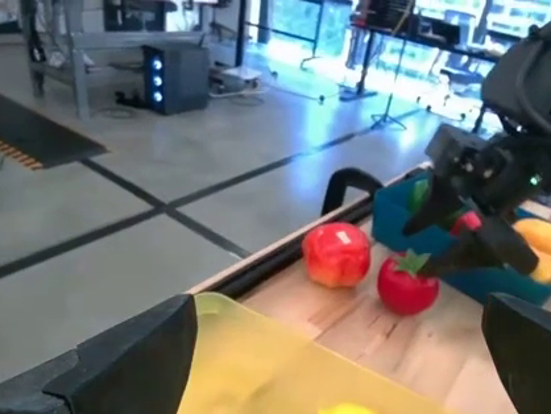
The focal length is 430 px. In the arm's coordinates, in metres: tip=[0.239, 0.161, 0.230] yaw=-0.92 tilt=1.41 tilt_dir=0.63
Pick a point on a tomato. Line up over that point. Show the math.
Tomato: pixel (336, 243)
Going straight down, the gripper lands: below the picture
Offset right in the picture ≈ 0.055 m
Offset up in the picture ≈ 0.331 m
Picture right, in the arm's axes = (cos(yaw), sin(yaw)) = (cos(-0.92), sin(-0.92)) = (0.606, -0.796)
Picture up, in the arm's axes = (-sin(yaw), cos(yaw)) = (0.796, 0.606)
Move = offset right × picture right + offset up × picture up = 0.055 × (0.606, -0.796) + 0.331 × (0.796, 0.606) = (0.297, 0.157) m
Target = tip + move = (0.239, 0.161) + (0.297, 0.157) = (0.536, 0.318) m
Length of the move = √(0.297² + 0.157²) = 0.336 m
Already lined up (within 0.02 m)? 0.336 ≥ 0.02, so no
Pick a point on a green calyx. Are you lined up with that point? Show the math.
Green calyx: pixel (411, 261)
Going straight down, the gripper lands: below the picture
Offset right in the picture ≈ 0.136 m
Offset up in the picture ≈ 0.309 m
Picture right, in the arm's axes = (cos(yaw), sin(yaw)) = (cos(-0.92), sin(-0.92)) = (0.606, -0.796)
Picture up, in the arm's axes = (-sin(yaw), cos(yaw)) = (0.796, 0.606)
Move = offset right × picture right + offset up × picture up = 0.136 × (0.606, -0.796) + 0.309 × (0.796, 0.606) = (0.328, 0.079) m
Target = tip + move = (0.239, 0.161) + (0.328, 0.079) = (0.567, 0.240) m
Length of the move = √(0.328² + 0.079²) = 0.337 m
Lined up (within 0.02 m)? 0.337 ≥ 0.02, so no
